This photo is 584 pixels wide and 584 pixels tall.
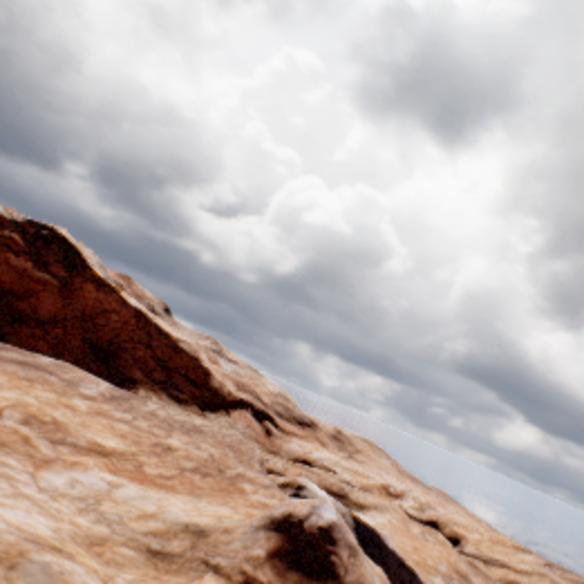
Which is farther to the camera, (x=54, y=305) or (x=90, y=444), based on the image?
(x=54, y=305)

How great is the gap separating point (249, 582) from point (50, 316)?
3134 cm

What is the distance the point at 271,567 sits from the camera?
63.0 feet

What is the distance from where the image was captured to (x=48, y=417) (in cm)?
2695

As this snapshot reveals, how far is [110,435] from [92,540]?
9179 mm

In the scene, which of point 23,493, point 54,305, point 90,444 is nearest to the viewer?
point 23,493

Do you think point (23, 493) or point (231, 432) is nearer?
point (23, 493)

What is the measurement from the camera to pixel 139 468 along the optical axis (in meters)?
25.8

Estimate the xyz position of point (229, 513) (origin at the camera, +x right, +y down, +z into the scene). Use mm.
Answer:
(-2075, 7716, 24422)

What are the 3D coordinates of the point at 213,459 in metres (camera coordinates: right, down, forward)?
(-3.07, 6.92, 28.89)

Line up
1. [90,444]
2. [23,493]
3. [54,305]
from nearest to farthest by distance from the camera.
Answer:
1. [23,493]
2. [90,444]
3. [54,305]

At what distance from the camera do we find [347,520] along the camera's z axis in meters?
28.7

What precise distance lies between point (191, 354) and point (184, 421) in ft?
58.7

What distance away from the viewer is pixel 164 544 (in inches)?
777

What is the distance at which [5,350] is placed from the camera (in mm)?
32520

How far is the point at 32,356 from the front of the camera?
32.9 meters

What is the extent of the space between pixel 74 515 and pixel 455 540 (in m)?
27.2

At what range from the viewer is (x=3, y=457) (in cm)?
2165

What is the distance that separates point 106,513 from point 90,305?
2742cm

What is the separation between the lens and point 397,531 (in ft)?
97.2

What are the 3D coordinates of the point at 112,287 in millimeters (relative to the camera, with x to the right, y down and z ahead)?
(-11439, -61, 47265)

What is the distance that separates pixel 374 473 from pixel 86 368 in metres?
23.3

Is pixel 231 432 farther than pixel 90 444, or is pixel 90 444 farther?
pixel 231 432
